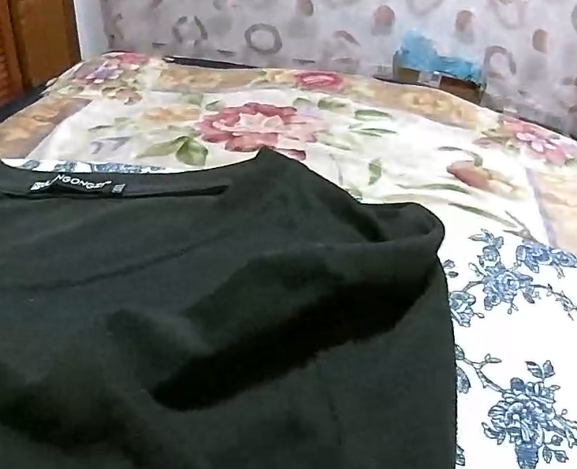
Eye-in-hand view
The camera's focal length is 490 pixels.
Depth estimate for pixel (x=472, y=20), please.
Roughly 1.493 metres.
Let me know the depth of pixel (x=336, y=41).
Estimated at 1.677 metres.
How far apart are pixel (x=165, y=139) and pixel (x=203, y=232) in real space, point to point?
Straight line: 0.694 metres.
How much distance lies between pixel (x=493, y=287) and pixel (x=472, y=20), point to point?
The distance is about 1.617 metres.
